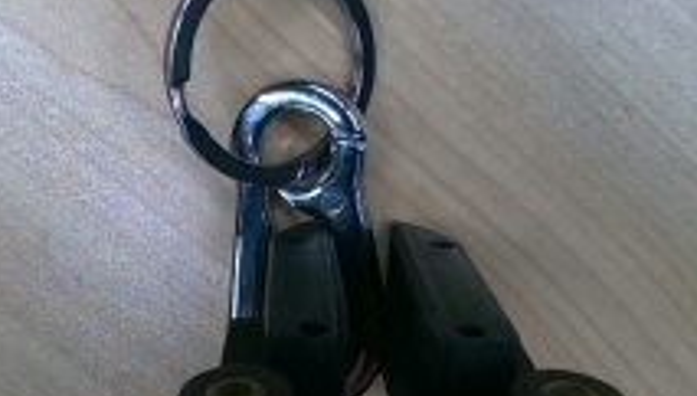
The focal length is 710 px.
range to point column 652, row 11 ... 0.102 meters
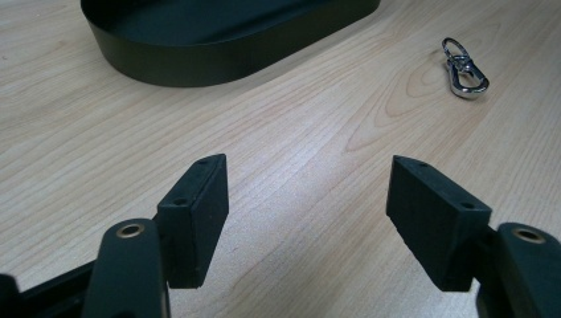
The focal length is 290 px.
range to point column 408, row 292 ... 0.120 meters
